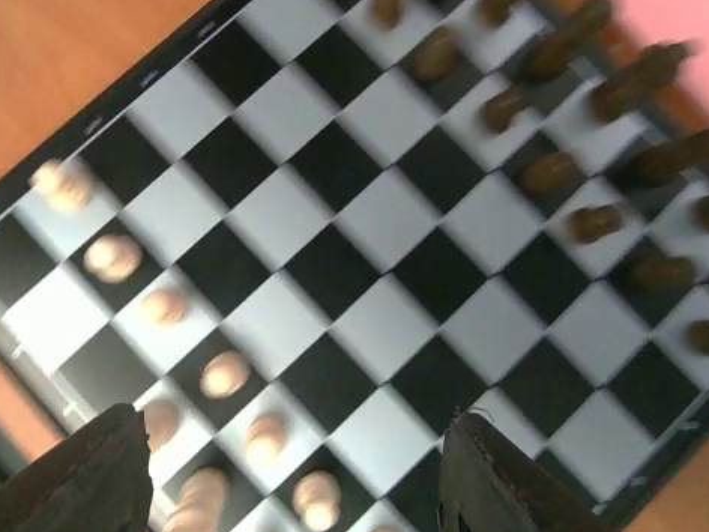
Operator: Work out how far the gripper fingertips are from the glossy black-and-white checkered board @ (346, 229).
Robot: ~6 inches.
